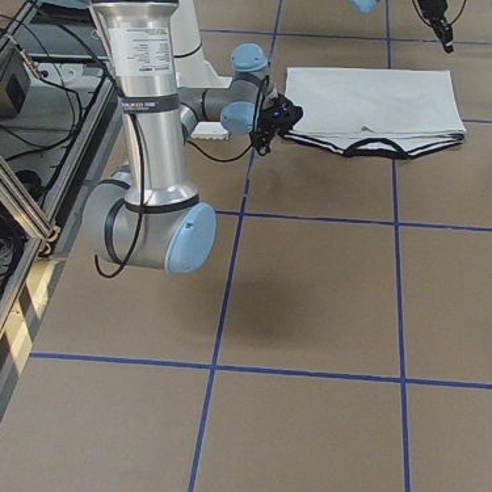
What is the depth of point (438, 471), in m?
0.909
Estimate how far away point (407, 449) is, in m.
0.931
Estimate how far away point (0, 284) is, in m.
1.946
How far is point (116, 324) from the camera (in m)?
1.080
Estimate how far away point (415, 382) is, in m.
1.001
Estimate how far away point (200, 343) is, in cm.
105.6
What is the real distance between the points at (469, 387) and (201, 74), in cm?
104.6
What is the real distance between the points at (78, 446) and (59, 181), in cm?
163.8
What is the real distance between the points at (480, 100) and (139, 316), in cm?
117.8
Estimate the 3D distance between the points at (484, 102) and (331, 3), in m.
0.737
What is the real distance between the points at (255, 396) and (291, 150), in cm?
70.1
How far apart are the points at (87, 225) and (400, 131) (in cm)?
92.8
